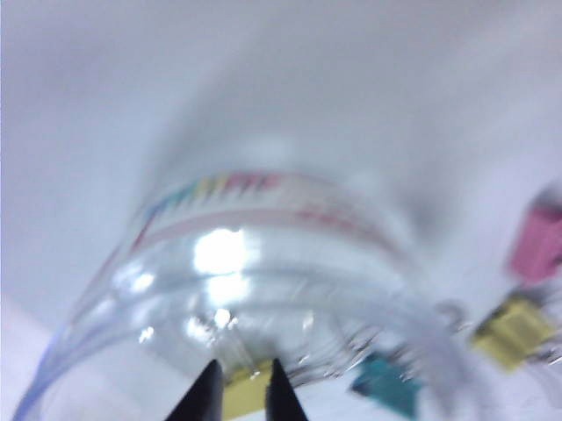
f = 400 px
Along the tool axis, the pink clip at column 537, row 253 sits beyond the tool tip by 50 mm.
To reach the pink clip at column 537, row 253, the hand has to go right.
